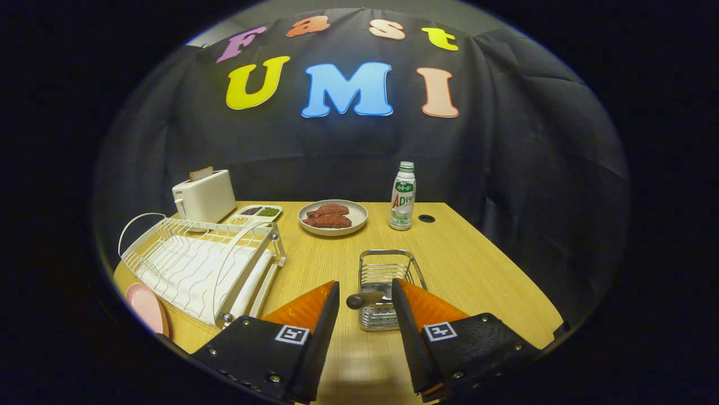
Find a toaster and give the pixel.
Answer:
(204,196)

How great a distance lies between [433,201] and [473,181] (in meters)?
0.234

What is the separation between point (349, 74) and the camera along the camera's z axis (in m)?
0.551

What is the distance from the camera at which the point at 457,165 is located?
28.62 inches

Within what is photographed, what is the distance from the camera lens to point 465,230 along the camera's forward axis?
50.7 cm

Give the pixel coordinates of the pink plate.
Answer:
(147, 306)

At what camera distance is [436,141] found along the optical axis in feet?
2.238

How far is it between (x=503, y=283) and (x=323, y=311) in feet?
1.197

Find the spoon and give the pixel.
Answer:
(364, 298)

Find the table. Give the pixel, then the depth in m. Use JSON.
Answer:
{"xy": [478, 270], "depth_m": 0.321}

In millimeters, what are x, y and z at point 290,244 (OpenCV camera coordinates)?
(-183, 99, 421)

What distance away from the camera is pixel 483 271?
12.34 inches

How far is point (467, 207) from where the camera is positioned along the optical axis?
2.676ft

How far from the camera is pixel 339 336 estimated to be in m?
0.197

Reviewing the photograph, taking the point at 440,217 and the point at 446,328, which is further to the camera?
the point at 440,217

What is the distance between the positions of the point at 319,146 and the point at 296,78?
0.390 metres

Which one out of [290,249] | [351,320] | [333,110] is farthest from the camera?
[333,110]

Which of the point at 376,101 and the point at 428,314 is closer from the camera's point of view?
the point at 428,314

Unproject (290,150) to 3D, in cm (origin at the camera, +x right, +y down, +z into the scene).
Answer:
(-30.3, -27.6, 66.9)

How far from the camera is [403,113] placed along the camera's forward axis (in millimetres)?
633

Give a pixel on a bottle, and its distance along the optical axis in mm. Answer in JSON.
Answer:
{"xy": [403, 197], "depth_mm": 471}

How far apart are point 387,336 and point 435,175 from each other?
714 mm

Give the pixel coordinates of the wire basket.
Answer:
[387,270]
